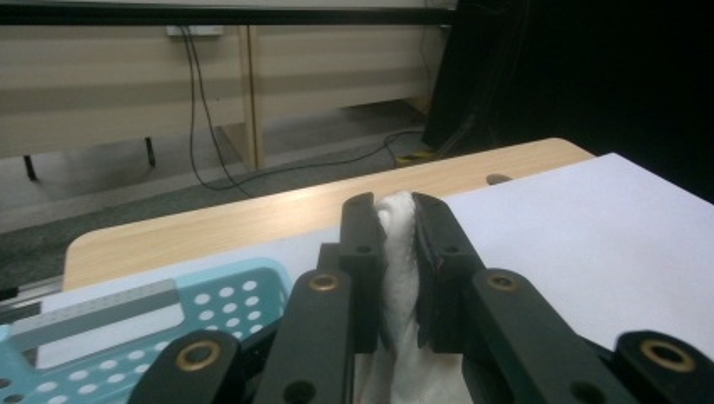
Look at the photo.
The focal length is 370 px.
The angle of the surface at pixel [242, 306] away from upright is 1 degree.
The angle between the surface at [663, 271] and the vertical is 86 degrees.
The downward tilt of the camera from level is 34 degrees.
